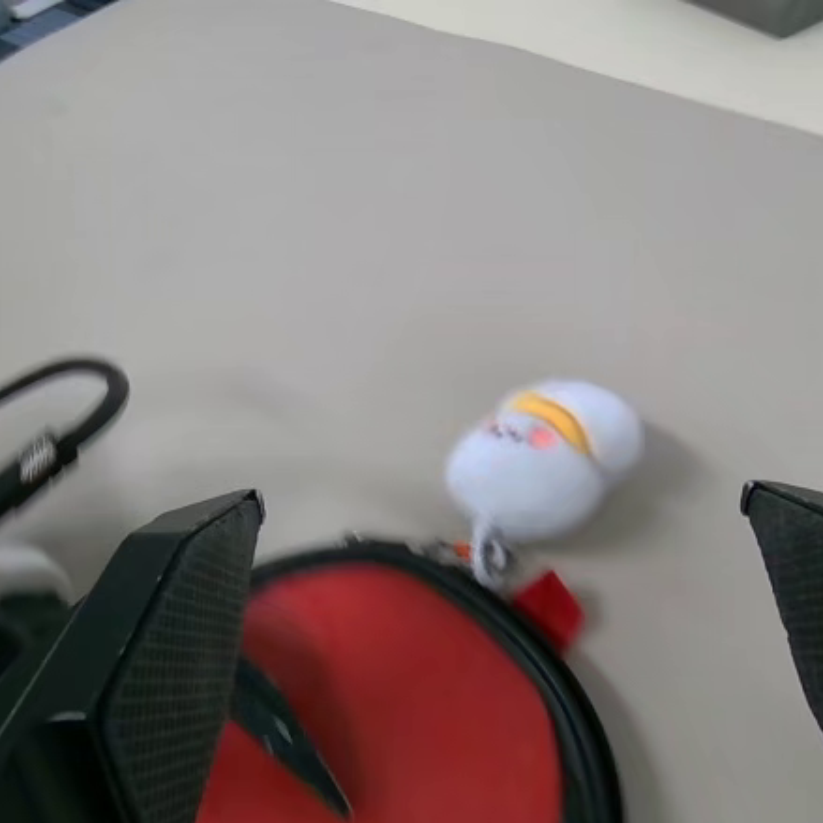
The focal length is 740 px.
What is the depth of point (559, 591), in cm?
24.2
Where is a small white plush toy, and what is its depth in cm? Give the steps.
Position in the image: (540, 463)
Endpoints: (462, 509), (631, 409)
Size in pixels = √((631 − 462)² + (509 − 409)²) = 196 px
Physical size ≈ 6.8 cm
Depth = focal length × physical size ÷ size in pixels = 740 × 6.8 ÷ 196 = 25.7 cm
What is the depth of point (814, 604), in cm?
8.8
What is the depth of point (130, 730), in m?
0.064
